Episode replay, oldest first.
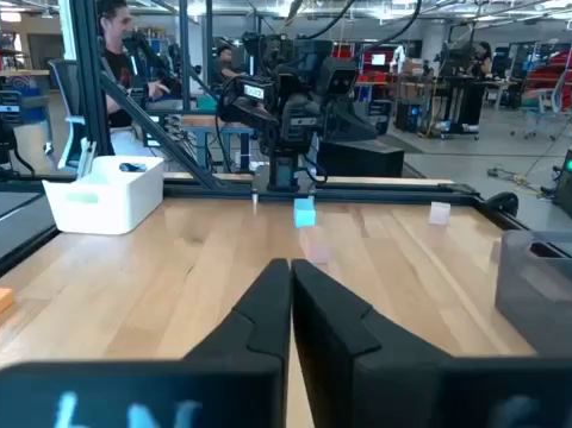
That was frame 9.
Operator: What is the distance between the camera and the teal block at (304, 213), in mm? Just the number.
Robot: 640
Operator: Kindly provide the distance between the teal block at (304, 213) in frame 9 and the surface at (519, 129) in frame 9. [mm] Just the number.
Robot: 5116
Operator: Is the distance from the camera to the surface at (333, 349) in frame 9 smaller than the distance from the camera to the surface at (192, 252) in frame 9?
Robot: yes
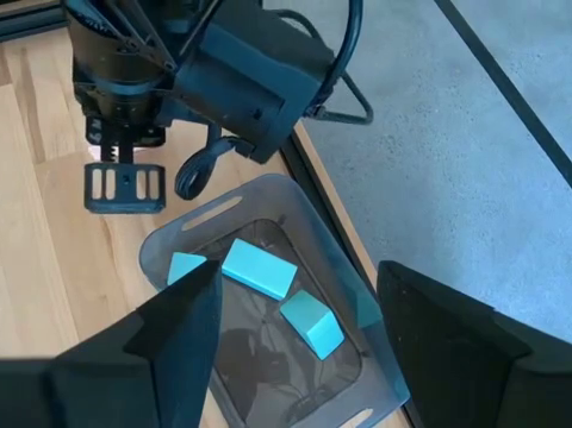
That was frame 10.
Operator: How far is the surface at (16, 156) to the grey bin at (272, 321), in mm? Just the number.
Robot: 310
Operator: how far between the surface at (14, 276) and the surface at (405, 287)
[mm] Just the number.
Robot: 376
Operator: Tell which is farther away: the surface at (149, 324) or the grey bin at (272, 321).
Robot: grey bin at (272, 321)
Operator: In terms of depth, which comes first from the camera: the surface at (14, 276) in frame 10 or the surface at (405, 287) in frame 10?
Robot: surface at (405, 287) in frame 10
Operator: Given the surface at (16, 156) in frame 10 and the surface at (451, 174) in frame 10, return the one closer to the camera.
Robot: surface at (16, 156) in frame 10
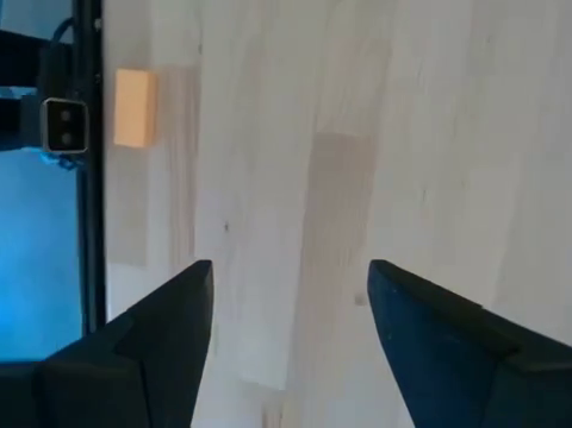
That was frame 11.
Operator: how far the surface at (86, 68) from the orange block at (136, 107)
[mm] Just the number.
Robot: 59
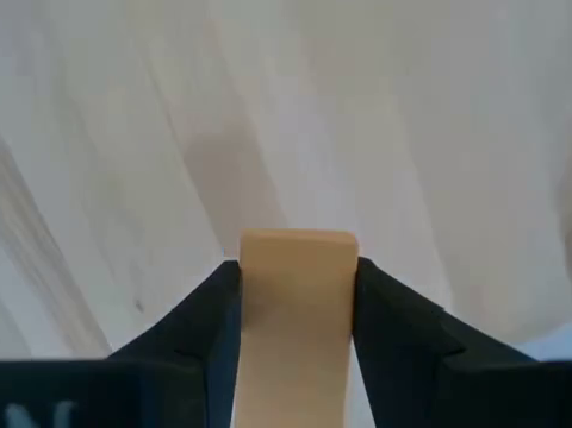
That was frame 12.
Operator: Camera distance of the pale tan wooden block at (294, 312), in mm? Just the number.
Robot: 100
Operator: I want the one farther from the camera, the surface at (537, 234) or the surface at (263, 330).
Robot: surface at (537, 234)
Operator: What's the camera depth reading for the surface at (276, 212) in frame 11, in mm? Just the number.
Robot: 313
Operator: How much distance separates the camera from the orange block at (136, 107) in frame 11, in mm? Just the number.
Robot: 317
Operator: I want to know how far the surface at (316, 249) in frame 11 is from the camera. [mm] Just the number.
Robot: 311
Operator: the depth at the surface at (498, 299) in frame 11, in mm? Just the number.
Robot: 283
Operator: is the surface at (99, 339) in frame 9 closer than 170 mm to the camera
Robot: no
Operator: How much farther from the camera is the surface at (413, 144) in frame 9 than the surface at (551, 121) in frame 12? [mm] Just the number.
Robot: 4601
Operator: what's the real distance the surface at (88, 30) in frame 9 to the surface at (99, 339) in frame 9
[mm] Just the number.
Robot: 567
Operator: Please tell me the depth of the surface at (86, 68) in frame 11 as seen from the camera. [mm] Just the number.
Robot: 320
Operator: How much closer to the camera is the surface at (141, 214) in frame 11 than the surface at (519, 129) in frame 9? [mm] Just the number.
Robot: 4470
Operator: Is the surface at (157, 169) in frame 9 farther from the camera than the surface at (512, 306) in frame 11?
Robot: yes
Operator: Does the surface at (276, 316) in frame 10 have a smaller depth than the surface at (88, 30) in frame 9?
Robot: yes
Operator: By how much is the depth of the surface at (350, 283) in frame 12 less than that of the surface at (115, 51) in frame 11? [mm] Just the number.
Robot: 226
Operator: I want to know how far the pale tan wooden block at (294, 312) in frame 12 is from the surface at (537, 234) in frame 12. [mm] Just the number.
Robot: 262
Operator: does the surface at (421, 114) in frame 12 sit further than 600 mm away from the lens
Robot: no
